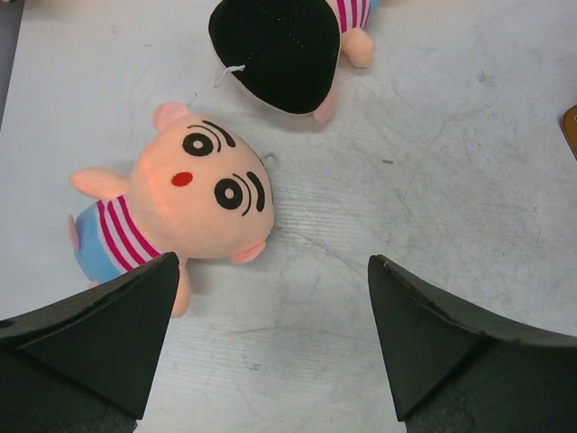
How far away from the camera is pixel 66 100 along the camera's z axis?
1.176 feet

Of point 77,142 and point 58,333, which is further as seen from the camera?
point 77,142

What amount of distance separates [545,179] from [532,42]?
0.454ft

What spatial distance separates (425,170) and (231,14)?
0.22 m

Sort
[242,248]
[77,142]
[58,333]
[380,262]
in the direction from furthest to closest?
1. [77,142]
2. [242,248]
3. [380,262]
4. [58,333]

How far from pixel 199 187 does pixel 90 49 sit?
0.24m

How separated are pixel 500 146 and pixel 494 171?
2.6cm

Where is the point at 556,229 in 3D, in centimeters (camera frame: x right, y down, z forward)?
(25.7, 0.9, 33.3)

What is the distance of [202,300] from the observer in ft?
1.10

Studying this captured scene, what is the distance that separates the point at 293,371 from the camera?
32.7cm

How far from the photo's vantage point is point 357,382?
32.4 cm

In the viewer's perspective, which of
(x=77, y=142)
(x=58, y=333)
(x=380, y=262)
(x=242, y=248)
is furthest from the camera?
(x=77, y=142)

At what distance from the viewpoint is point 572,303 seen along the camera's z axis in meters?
0.33

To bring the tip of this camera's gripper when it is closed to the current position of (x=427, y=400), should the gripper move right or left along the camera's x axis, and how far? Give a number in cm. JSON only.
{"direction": "right", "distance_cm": 4.0}

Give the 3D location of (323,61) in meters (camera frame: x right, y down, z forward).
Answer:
(0.029, -0.124, 0.277)

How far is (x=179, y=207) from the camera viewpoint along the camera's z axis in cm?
24.2

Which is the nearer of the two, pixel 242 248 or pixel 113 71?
pixel 242 248

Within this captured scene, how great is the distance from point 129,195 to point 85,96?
6.58 inches

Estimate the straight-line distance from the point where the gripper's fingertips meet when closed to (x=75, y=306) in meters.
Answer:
0.08

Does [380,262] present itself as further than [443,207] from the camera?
No

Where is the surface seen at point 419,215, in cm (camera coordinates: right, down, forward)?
(12.7, -0.5, 33.8)

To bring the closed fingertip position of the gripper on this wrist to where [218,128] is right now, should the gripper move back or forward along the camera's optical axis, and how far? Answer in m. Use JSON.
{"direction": "forward", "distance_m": 0.126}

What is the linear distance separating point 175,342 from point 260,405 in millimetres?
98

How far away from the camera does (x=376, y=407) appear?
32.2 centimetres

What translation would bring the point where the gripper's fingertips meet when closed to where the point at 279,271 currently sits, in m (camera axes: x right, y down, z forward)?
(-0.001, 0.031, 0.187)

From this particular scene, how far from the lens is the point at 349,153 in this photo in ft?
1.13

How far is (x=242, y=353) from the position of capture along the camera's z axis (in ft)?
1.08
